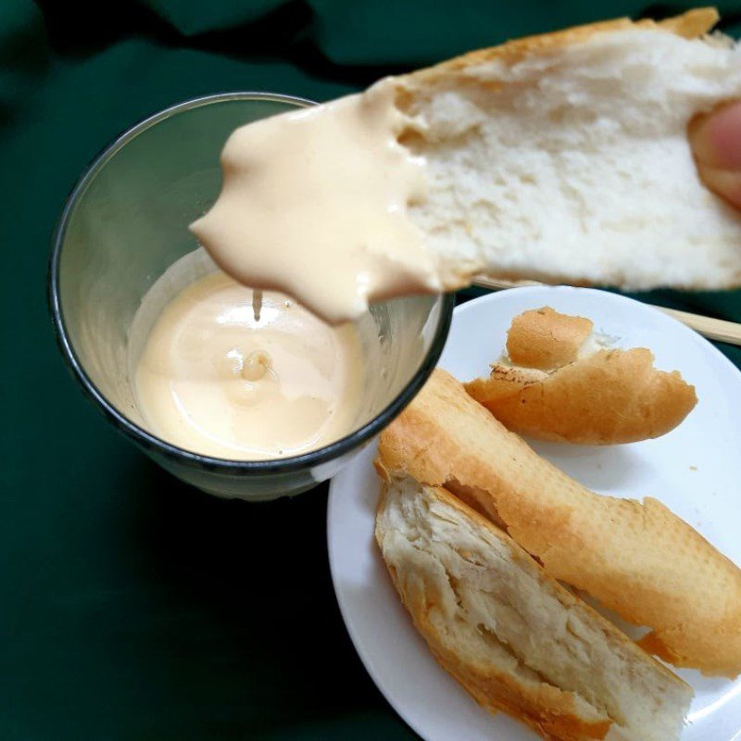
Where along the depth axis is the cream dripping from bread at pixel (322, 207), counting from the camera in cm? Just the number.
22.2
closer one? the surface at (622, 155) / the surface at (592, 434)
surface at (622, 155)
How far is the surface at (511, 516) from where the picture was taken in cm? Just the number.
30.2
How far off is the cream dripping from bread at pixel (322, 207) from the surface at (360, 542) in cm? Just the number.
11.6
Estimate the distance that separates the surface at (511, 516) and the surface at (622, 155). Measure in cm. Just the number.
10.7
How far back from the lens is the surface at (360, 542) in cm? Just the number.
31.2
